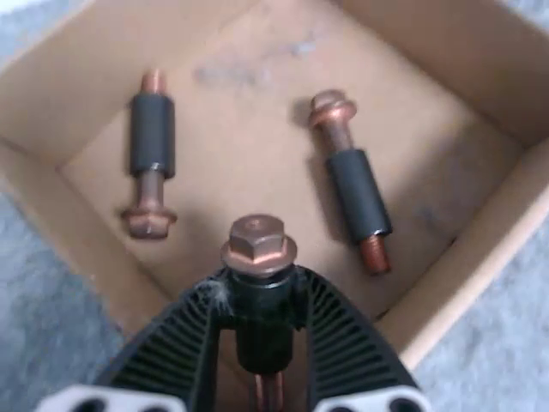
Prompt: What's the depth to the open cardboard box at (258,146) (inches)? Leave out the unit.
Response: 6.1

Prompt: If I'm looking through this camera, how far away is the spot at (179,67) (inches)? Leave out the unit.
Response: 6.5

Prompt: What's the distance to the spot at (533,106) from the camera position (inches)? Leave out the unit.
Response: 5.5

